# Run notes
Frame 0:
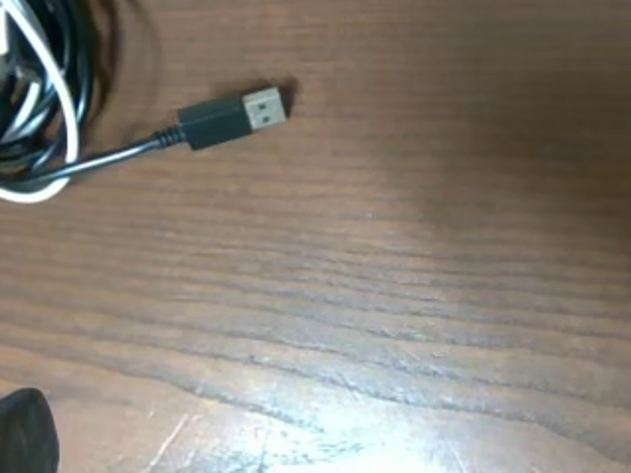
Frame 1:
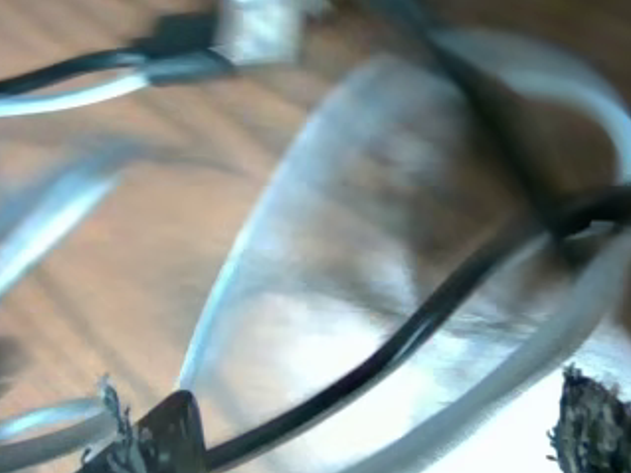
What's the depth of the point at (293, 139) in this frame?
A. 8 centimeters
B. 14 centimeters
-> B
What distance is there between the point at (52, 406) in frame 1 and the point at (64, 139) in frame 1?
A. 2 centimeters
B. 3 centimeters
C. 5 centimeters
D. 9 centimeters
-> D
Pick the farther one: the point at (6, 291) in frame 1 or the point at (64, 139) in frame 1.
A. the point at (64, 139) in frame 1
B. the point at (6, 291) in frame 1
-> B
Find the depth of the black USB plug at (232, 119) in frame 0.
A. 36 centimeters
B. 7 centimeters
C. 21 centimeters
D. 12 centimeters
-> C
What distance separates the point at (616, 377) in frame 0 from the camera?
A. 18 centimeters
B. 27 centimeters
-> A
